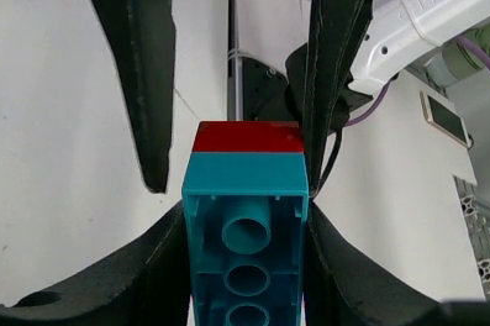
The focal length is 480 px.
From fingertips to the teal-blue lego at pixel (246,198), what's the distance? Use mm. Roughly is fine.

My estimate: 29 mm.

